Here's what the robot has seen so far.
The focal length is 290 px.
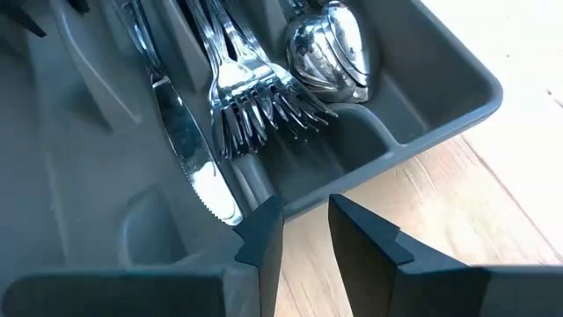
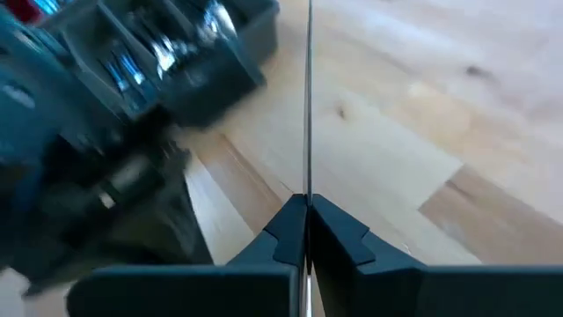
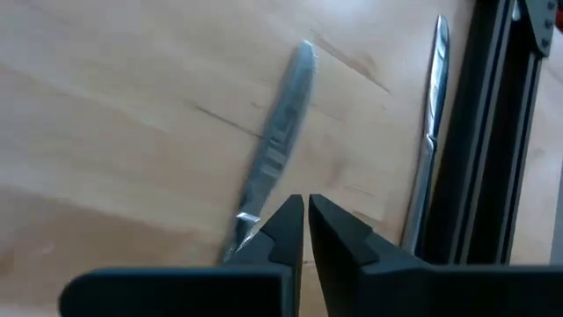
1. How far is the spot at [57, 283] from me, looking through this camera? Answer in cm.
11.7
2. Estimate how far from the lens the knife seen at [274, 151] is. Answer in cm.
16.1
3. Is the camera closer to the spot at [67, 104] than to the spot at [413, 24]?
yep
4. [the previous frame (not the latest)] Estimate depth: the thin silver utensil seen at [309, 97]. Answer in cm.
24.7
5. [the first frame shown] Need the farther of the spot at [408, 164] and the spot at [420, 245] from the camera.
spot at [408, 164]
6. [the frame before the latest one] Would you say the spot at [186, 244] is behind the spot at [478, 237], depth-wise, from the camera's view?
nope
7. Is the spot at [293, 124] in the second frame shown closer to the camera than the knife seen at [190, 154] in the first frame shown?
nope
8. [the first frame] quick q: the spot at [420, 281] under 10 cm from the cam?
yep
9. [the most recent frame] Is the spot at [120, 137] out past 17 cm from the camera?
nope
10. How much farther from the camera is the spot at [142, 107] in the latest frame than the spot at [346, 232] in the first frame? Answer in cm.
4.9
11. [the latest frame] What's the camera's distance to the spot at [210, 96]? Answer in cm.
14.8
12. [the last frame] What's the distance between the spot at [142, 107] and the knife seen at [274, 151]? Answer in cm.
7.1
